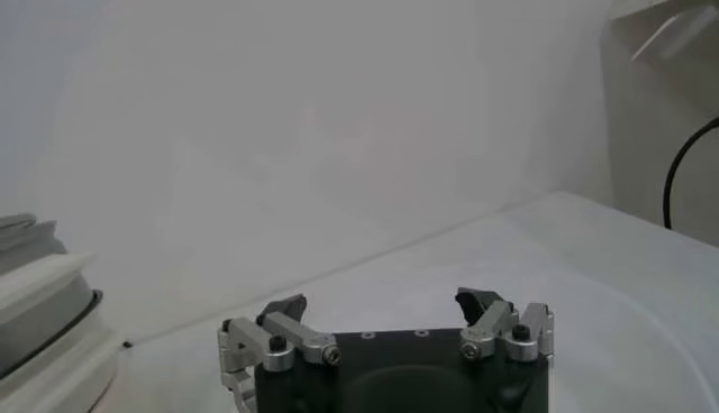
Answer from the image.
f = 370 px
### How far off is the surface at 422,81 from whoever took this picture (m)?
Approx. 0.49 metres

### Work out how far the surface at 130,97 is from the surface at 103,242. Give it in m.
Approx. 0.23 metres

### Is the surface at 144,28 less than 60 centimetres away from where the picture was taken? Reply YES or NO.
YES

